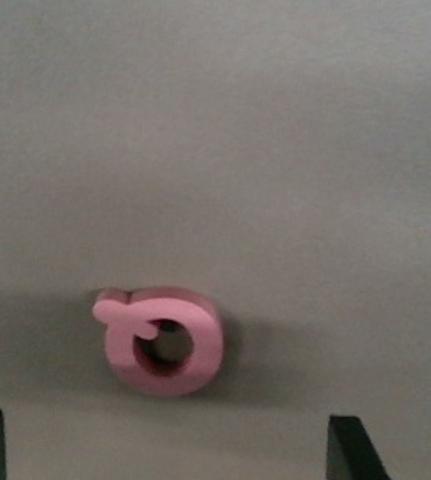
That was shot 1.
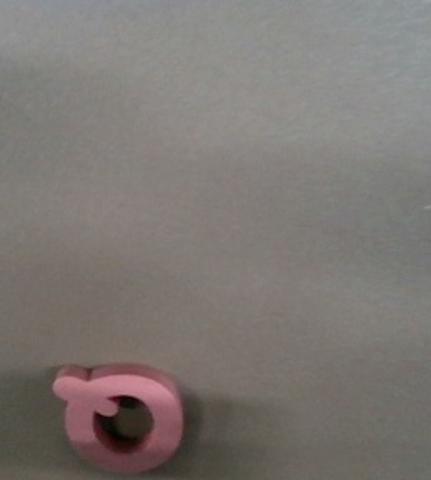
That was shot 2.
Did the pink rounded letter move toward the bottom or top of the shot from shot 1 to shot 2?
Bottom
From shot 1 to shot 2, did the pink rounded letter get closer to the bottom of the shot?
Yes
